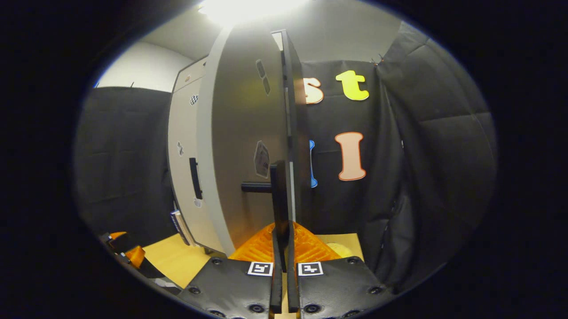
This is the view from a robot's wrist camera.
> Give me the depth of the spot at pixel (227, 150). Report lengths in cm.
about 11.2 centimeters
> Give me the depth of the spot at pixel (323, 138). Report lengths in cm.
about 70.3 centimeters
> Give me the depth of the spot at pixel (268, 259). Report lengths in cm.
about 7.5 centimeters
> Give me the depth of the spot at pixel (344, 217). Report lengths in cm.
about 71.3 centimeters
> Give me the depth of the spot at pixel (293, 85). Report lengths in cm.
about 30.7 centimeters
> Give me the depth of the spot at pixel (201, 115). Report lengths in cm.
about 9.2 centimeters
